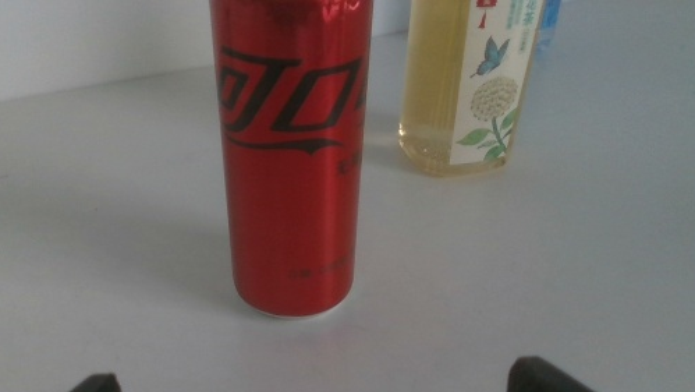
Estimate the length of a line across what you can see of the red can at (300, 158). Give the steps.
Real size ≈ 5.2 cm
Edge pixels: (223, 158), (361, 158)
Apparent size = 361 − 223 = 138 px
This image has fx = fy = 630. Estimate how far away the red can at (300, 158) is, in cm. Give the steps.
Depth = focal length × real size / apparent size = 630 × 5.2 / 138 = 23.7 cm
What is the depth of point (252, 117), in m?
0.215
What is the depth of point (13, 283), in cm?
30.8
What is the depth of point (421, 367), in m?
0.264
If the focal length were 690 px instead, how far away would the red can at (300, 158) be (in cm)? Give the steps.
Depth = focal length × real size / apparent size = 690 × 5.2 / 138 = 26.0 cm
